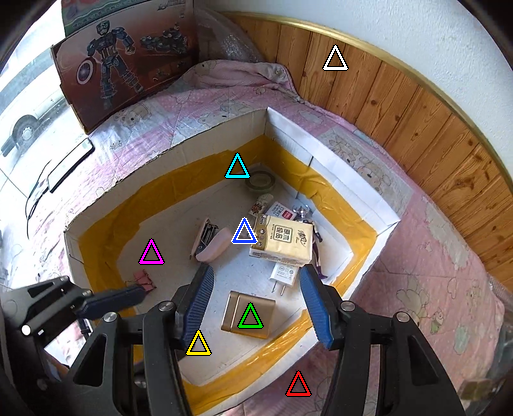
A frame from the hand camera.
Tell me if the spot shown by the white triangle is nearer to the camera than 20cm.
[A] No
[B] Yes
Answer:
[A] No
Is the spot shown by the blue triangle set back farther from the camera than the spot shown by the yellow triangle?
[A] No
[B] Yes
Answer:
[B] Yes
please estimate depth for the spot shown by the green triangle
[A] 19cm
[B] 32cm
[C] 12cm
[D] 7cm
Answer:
[A] 19cm
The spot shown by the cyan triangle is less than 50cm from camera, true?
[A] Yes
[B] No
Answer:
[A] Yes
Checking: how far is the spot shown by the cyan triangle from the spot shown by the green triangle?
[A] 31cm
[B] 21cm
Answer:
[B] 21cm
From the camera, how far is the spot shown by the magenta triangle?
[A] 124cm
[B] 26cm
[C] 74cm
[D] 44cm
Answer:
[B] 26cm
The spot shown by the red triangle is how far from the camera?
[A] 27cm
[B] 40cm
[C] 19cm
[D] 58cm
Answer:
[C] 19cm
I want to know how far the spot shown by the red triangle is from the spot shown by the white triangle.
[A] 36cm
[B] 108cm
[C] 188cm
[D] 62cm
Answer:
[D] 62cm
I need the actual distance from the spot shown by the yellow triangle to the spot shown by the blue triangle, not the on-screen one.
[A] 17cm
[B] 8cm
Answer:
[A] 17cm
